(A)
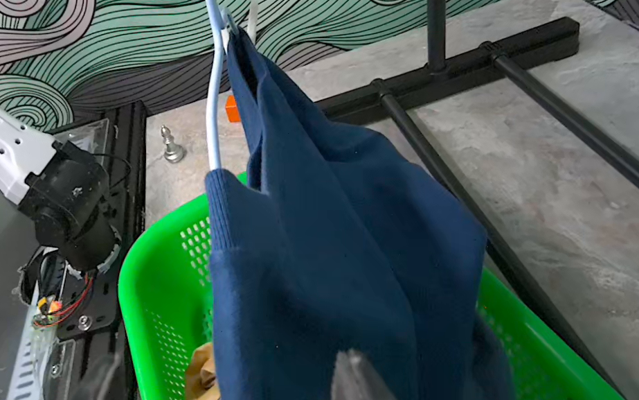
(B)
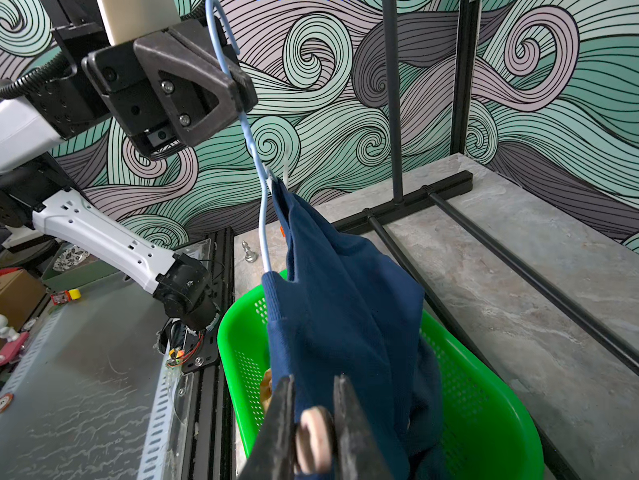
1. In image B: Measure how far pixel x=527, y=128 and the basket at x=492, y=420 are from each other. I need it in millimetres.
roughly 587 mm
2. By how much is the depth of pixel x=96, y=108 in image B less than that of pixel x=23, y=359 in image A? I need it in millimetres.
240 mm
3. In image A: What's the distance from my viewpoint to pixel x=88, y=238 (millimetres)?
roughly 507 mm
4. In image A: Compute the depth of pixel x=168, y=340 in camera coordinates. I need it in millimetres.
roughly 441 mm
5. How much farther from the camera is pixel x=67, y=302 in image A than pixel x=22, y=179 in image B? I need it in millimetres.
149 mm
